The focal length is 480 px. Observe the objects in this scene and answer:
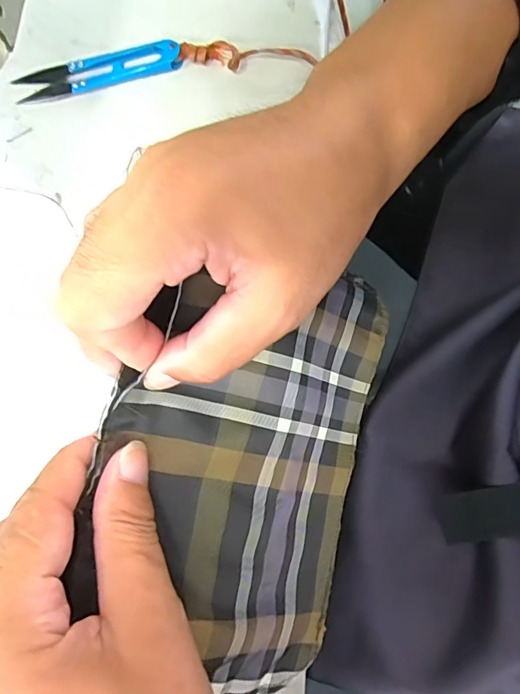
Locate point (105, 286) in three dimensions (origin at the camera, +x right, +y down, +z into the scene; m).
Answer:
(-0.046, -0.018, 0.142)

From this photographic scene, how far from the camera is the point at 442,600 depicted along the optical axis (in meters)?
0.326

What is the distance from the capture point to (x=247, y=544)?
211mm

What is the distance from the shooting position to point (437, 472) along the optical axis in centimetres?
38.1

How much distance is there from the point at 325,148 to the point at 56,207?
191mm

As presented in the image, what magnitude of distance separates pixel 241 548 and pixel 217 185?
0.496 feet

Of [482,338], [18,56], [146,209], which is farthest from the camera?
[482,338]

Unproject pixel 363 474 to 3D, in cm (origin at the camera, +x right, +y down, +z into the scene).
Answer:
(8.3, 10.2, 38.2)

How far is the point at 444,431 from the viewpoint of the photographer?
1.286 feet

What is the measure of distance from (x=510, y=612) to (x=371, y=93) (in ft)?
1.087

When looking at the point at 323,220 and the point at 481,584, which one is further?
the point at 481,584

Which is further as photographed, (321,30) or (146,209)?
(321,30)

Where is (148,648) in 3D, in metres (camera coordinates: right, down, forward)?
(-0.032, 0.088, 0.142)

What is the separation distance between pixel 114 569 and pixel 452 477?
299 mm

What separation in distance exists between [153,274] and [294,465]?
0.121 m

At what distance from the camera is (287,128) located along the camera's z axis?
0.152 m

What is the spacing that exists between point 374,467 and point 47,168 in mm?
314

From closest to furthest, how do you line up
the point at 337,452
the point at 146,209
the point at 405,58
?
1. the point at 146,209
2. the point at 405,58
3. the point at 337,452

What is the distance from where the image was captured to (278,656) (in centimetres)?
21.8

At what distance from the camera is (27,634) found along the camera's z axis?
0.420 feet

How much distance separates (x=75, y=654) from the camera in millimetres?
132

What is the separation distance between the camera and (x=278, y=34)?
297 millimetres

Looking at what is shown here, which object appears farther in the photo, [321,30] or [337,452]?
[321,30]
